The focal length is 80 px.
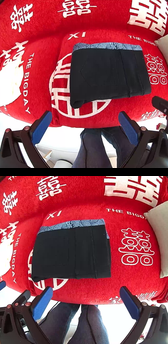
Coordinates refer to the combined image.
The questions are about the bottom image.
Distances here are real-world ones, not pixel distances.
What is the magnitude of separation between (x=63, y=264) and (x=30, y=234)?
355 mm

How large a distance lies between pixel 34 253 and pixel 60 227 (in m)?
0.145

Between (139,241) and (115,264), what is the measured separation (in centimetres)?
16.8

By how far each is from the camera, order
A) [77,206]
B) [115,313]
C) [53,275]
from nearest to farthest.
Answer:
1. [53,275]
2. [77,206]
3. [115,313]

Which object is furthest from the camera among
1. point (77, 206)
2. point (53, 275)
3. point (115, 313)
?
point (115, 313)

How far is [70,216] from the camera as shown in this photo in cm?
37.3

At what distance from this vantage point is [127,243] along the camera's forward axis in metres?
0.294

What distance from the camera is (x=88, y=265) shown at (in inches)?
10.06

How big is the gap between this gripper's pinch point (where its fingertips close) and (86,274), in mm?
126

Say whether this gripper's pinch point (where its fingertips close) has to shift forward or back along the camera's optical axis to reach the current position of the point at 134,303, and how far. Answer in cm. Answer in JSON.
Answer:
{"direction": "back", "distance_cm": 6.0}

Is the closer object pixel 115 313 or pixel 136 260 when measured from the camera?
pixel 136 260

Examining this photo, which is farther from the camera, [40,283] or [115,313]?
[115,313]

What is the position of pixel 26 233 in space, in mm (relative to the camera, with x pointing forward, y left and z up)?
(402, 372, 178)

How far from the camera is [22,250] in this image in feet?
1.232

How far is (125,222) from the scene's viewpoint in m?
0.317

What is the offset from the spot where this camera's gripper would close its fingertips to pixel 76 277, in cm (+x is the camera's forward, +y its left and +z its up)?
(13.1, 2.9, -1.6)

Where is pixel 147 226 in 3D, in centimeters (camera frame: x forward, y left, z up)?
(30.8, -35.1, 19.5)

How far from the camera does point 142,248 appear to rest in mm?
282

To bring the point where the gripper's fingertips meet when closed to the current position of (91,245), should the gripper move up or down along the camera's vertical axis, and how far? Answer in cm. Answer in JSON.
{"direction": "up", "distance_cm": 9.1}

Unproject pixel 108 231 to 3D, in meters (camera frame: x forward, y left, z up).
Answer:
(0.314, -0.104, 0.125)

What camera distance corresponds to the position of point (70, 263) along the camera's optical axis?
0.262 m

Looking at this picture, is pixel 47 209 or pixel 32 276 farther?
pixel 47 209

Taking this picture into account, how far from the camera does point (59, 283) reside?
0.327 metres

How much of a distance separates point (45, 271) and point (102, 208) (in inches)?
15.74

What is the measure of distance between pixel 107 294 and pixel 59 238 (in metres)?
0.286

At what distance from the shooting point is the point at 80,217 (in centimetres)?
36.0

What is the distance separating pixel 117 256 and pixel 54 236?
252 mm
